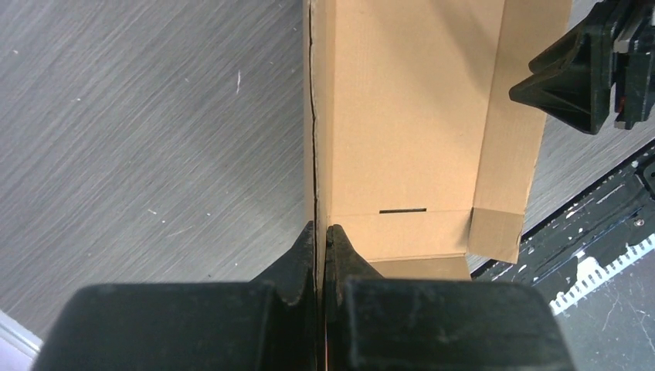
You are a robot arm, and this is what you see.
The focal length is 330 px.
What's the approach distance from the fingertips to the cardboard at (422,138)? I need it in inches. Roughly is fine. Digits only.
8

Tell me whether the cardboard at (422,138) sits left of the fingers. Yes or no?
no

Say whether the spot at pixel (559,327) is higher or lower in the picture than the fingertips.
lower

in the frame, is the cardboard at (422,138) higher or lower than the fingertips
higher

